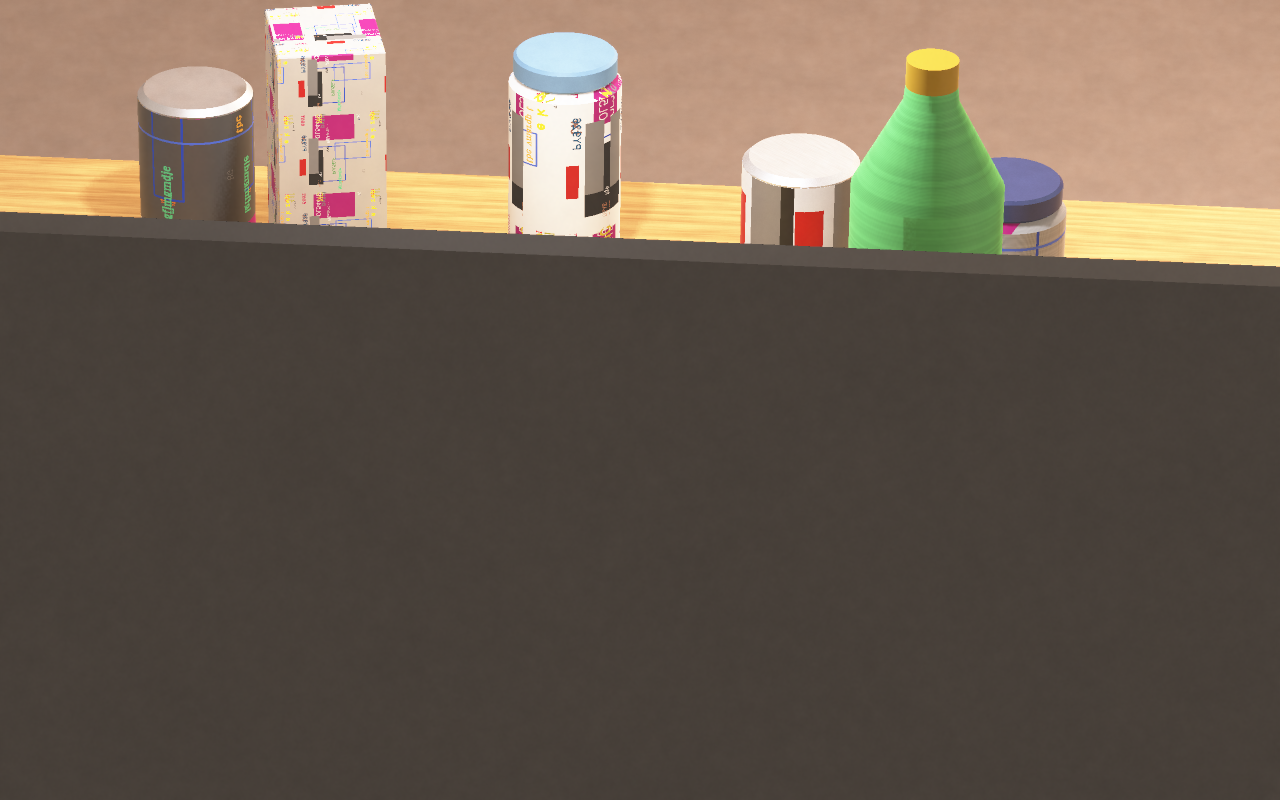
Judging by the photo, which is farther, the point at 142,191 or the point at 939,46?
the point at 939,46

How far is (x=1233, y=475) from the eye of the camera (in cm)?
253.9

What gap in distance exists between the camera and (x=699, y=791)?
2.63 m

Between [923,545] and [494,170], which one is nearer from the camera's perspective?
[923,545]

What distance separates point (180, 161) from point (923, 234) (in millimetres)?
615

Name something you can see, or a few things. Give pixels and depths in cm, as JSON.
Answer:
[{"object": "jar", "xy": [564, 137], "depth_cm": 361.0}, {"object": "box", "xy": [326, 116], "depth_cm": 352.7}]

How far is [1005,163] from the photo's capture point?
137.77 inches

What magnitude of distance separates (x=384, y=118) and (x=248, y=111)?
5.54 inches

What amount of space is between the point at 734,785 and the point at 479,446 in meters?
0.21

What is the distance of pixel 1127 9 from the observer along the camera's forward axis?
19.183 ft

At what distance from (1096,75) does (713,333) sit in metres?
3.22

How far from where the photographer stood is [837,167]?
3555 millimetres

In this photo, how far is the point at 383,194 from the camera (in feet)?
11.67

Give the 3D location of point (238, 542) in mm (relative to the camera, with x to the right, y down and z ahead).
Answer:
(-182, 65, 2591)

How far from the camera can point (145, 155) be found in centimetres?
364.7

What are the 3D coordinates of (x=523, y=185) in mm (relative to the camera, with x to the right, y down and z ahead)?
(-74, -137, 3637)

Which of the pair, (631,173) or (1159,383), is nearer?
(1159,383)

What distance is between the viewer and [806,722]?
261.4 cm
